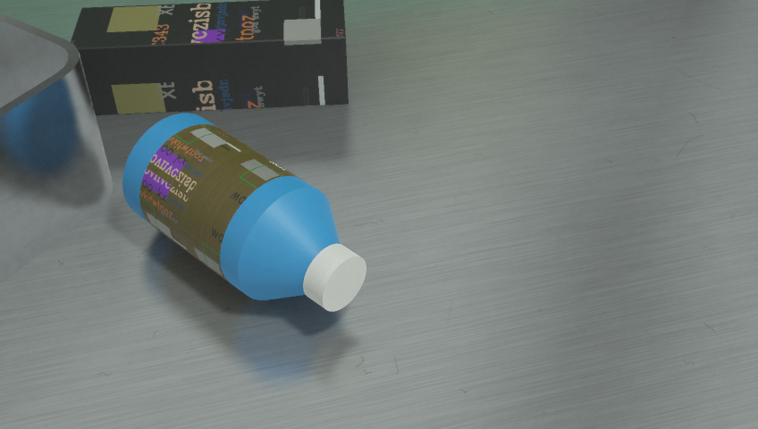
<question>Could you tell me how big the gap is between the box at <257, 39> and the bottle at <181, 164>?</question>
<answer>Around 7.4 cm.</answer>
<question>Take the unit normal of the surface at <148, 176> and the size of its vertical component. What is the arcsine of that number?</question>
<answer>Around 37°.</answer>
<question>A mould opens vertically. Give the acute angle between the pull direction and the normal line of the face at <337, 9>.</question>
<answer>Around 0°.</answer>
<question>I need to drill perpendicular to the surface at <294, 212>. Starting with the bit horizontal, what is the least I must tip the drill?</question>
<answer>Around 55°.</answer>
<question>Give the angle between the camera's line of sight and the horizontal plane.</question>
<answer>Around 42°.</answer>
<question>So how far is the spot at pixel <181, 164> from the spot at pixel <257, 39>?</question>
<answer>Around 13.5 cm.</answer>
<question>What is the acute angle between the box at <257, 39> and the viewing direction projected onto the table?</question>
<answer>Around 87°.</answer>
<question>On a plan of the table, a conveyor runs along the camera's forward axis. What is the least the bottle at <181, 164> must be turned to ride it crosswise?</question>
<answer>Around 43°.</answer>
